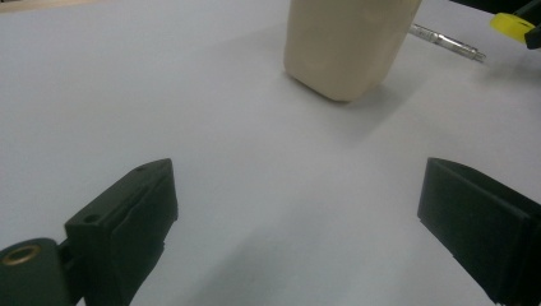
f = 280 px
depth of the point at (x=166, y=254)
The point at (x=166, y=254) has a depth from the camera of 13.7cm.

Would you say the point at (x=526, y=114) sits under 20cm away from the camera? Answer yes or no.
no

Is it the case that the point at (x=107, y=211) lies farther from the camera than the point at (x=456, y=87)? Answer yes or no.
no

